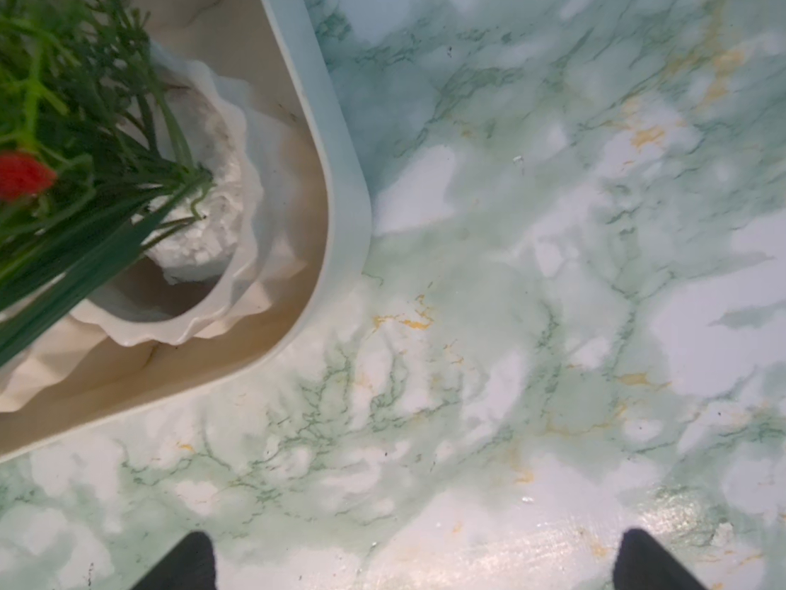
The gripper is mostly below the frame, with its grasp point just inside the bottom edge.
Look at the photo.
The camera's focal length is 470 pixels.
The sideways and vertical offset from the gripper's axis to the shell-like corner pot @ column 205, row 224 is 2.6 in left and 1.4 in up.
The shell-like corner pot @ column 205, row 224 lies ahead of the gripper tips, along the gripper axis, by 3.4 in.
